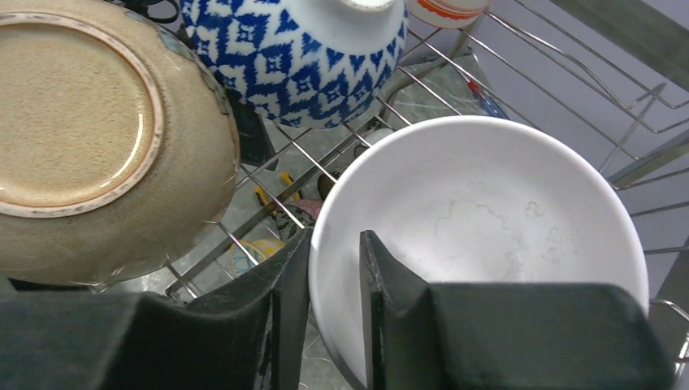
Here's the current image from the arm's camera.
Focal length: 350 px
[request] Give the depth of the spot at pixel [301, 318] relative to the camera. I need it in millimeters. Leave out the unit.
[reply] 117
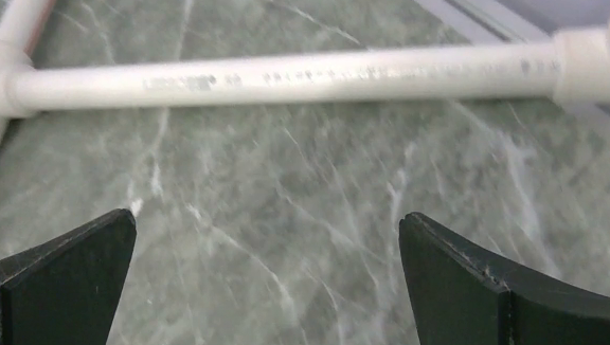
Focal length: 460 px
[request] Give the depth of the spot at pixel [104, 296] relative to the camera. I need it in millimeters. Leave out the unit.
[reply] 124
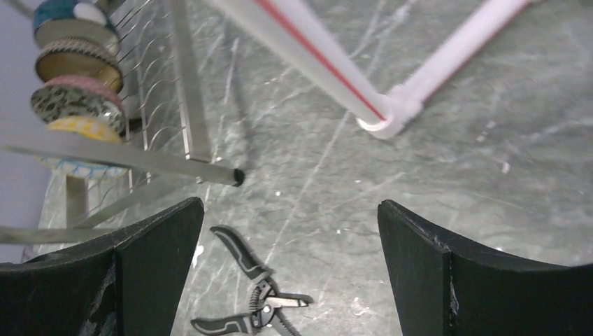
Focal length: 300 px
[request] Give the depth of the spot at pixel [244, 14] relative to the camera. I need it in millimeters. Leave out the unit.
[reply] 110
